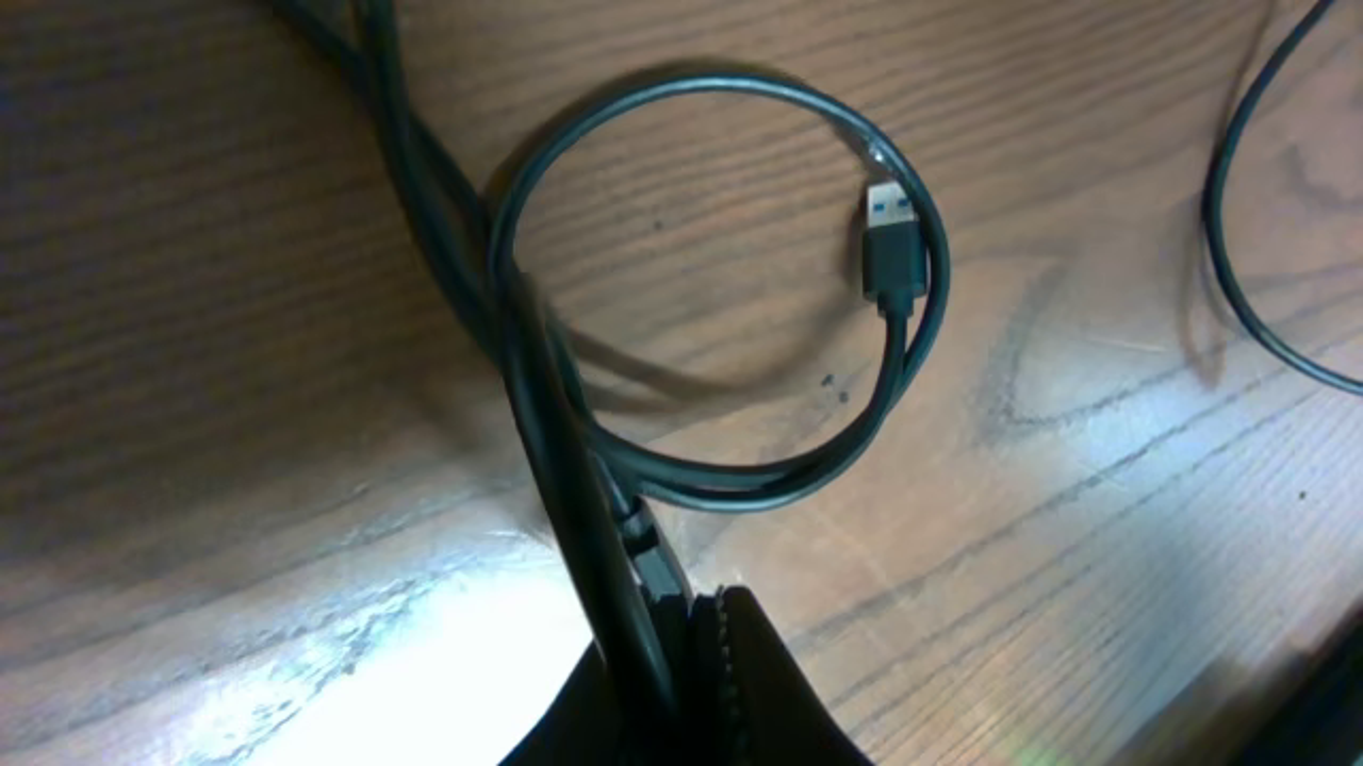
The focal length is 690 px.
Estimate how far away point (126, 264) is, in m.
0.114
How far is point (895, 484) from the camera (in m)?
0.184
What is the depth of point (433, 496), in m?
0.136
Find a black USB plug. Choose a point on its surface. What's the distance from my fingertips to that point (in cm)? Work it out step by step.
Where the fingertips would meet: pixel (679, 628), depth ≈ 9.5 cm
Black USB plug: pixel (891, 237), depth ≈ 17.2 cm
Forward = object depth − fingertip depth = 17.2 − 9.5 = 7.7 cm
Right of the fingertips ≈ 5.2 cm
Down from the fingertips ≈ -7.0 cm
Distance = √(forward² + right² + down²) = √(7.7² + 5.2² + (-7.0)²) = 11.6 cm
